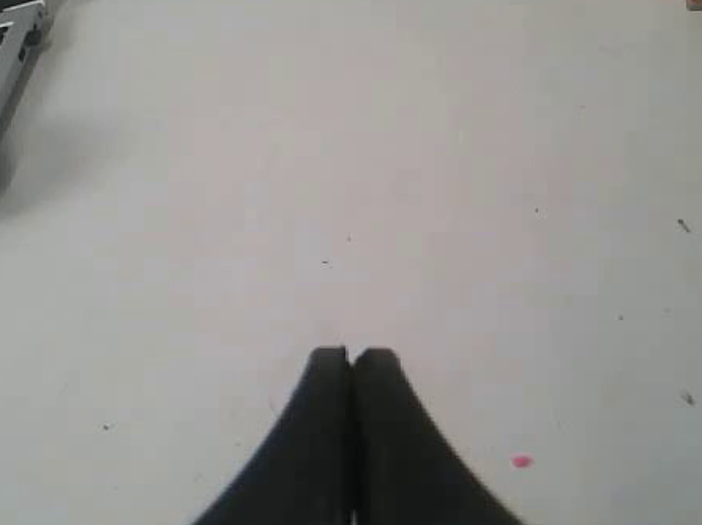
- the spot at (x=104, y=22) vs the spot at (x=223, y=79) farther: spot at (x=104, y=22)
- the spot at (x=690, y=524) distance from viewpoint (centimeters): 19.1
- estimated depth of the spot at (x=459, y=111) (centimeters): 32.1
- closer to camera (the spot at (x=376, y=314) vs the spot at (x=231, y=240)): spot at (x=376, y=314)
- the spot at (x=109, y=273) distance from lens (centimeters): 29.7
